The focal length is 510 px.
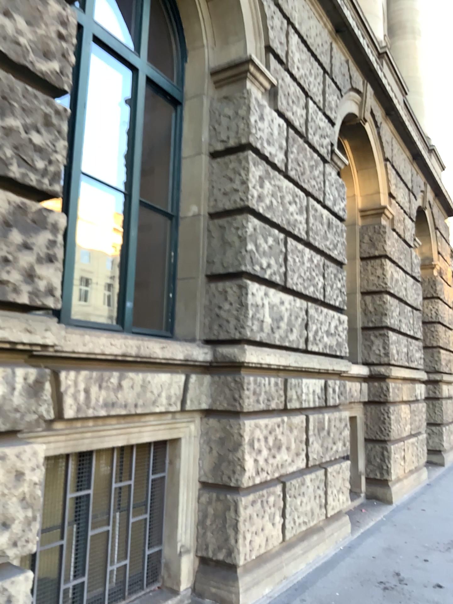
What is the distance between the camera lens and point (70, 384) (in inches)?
106

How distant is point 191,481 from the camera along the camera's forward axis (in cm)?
362

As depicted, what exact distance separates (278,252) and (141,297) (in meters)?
1.21

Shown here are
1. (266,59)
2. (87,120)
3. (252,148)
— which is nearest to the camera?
(87,120)

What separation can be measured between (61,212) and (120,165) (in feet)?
4.81

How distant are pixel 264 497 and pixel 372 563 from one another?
1.32 meters

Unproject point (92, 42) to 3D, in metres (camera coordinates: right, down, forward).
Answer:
(-0.87, -1.66, 3.31)

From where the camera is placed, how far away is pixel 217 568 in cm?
354

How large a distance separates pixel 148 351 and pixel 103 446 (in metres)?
0.62

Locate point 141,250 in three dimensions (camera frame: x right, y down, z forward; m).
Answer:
(-0.63, -0.34, 3.83)

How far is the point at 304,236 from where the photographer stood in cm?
468

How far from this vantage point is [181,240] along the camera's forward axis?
3992 mm

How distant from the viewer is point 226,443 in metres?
3.58

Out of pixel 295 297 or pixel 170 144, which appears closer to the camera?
pixel 295 297

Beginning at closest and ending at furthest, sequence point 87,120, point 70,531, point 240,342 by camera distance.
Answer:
point 70,531 → point 87,120 → point 240,342

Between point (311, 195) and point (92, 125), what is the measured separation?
232cm

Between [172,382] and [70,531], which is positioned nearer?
[70,531]

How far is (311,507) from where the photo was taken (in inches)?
179

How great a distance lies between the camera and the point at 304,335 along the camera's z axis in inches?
177

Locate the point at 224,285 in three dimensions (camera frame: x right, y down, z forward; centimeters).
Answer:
(-1, -7, 374)

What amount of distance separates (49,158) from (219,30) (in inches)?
102

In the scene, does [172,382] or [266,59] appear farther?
[266,59]

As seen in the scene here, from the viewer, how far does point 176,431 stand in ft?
11.3
